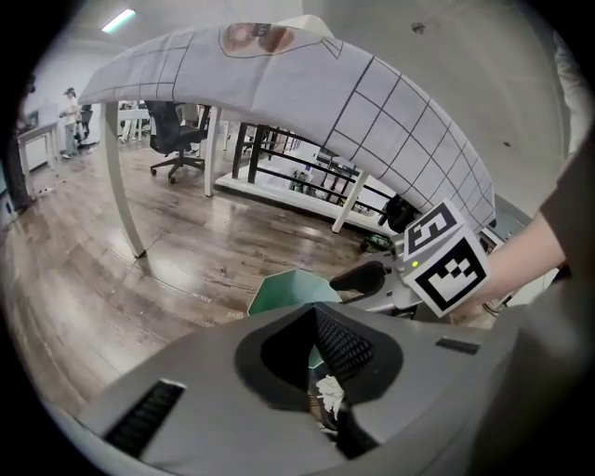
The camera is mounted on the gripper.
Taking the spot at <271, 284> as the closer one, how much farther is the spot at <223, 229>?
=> 414mm
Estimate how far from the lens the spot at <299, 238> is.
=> 940mm
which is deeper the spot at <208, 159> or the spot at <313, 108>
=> the spot at <208, 159>
